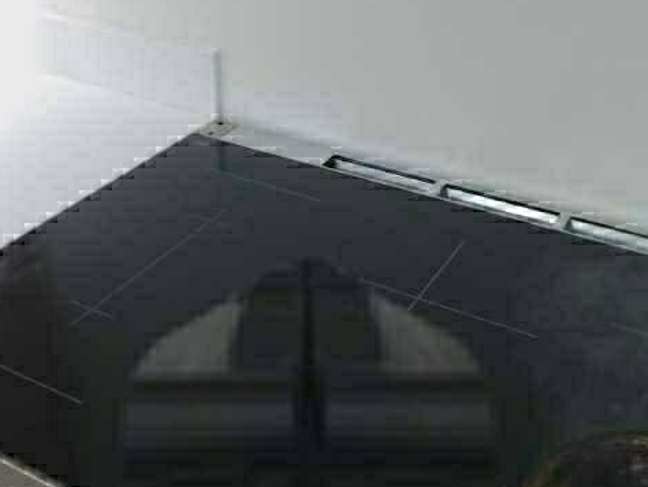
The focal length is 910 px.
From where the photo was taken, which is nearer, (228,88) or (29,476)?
(29,476)

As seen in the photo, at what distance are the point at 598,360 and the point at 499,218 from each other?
236 millimetres

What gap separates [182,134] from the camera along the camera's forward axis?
3.527 feet

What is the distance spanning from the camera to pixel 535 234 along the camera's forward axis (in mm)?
891

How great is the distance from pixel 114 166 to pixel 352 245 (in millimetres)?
307

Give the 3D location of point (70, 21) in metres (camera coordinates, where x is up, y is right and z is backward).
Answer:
(0.285, -0.325, -1.162)

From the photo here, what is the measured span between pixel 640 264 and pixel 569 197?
11.6 cm

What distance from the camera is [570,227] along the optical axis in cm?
91.1

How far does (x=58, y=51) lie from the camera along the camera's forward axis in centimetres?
119.9

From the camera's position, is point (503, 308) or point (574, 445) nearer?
point (574, 445)

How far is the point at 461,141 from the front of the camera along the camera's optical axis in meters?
0.965

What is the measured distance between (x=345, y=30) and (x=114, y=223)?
0.320 metres

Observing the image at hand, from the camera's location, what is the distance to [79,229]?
2.895ft

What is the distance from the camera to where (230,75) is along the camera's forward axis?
3.532ft

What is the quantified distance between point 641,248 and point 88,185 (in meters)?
0.569

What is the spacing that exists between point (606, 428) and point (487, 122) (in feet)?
1.276

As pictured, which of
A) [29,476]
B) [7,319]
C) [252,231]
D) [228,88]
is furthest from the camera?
[228,88]

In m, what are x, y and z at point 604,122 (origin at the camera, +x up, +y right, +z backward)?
(0.117, 0.271, -0.878)

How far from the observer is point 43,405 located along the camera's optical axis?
0.662 meters

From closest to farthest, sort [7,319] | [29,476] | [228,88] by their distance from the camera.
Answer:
[29,476] → [7,319] → [228,88]

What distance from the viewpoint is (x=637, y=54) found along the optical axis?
832 millimetres

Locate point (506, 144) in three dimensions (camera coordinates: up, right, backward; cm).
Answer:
(10.3, 18.9, -94.1)

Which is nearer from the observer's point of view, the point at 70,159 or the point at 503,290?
the point at 503,290
